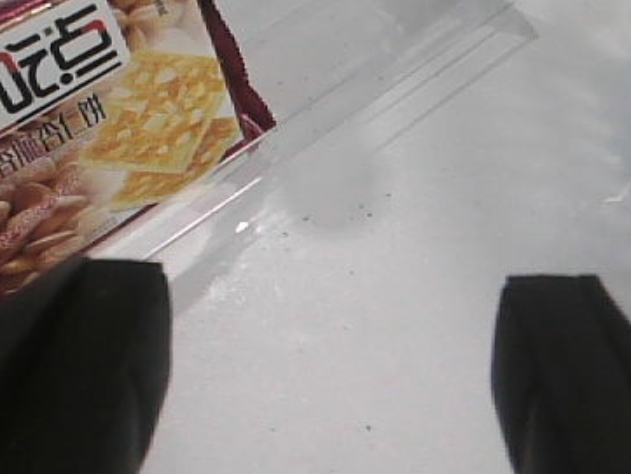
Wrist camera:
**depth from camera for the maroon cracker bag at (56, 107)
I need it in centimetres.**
roughly 32.3 centimetres

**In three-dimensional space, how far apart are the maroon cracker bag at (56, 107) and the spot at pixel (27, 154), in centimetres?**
roughly 2.1 centimetres

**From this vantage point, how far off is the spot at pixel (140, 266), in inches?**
roughly 4.5 inches

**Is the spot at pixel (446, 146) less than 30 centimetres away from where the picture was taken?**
no

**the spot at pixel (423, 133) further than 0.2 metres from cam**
yes

